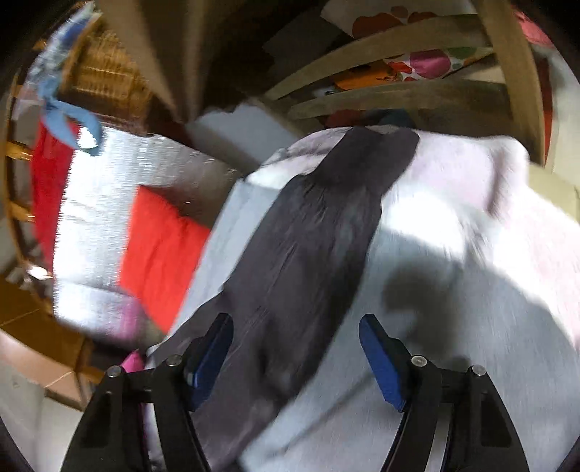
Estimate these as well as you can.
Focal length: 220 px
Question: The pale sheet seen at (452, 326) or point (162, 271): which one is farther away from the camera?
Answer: point (162, 271)

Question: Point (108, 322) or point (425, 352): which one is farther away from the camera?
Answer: point (108, 322)

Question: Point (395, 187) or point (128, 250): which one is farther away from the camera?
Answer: point (128, 250)

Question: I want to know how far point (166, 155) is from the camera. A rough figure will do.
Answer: 601 mm

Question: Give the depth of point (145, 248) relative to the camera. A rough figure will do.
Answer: 619 mm

